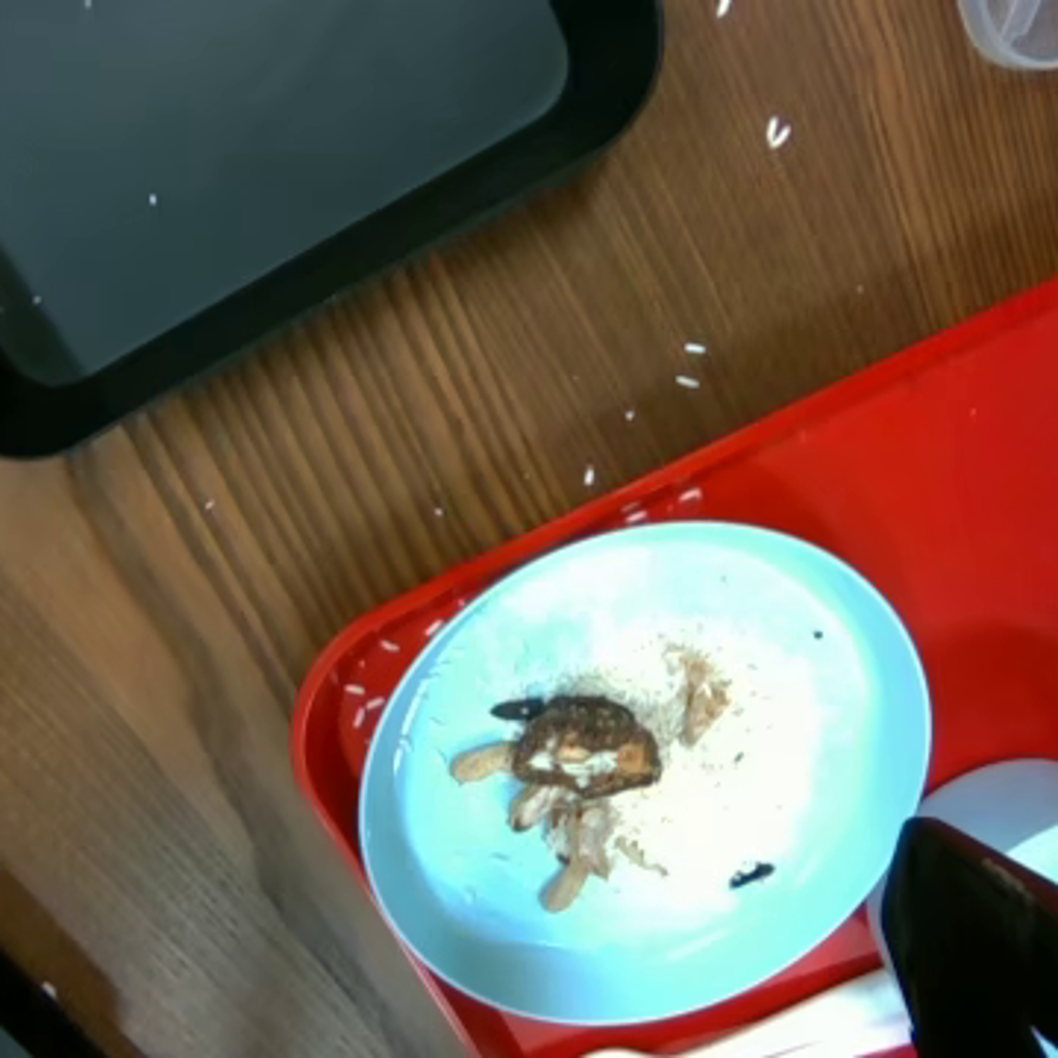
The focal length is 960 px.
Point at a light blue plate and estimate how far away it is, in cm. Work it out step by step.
Pixel: (627, 959)
Edge pixels: (442, 976), (850, 569)
Span in pixels = √((850 - 442)² + (976 - 569)²) = 576 px
True span ≈ 18.4 cm
Distance = focal length × true span / span in pixels = 960 × 18.4 / 576 = 30.7 cm
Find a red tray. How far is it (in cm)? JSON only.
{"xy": [1033, 471], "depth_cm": 30.3}
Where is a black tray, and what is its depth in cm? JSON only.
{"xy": [7, 386], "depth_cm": 24.6}
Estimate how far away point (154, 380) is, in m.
0.240
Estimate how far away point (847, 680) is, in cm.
31.2
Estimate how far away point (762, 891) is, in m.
0.337
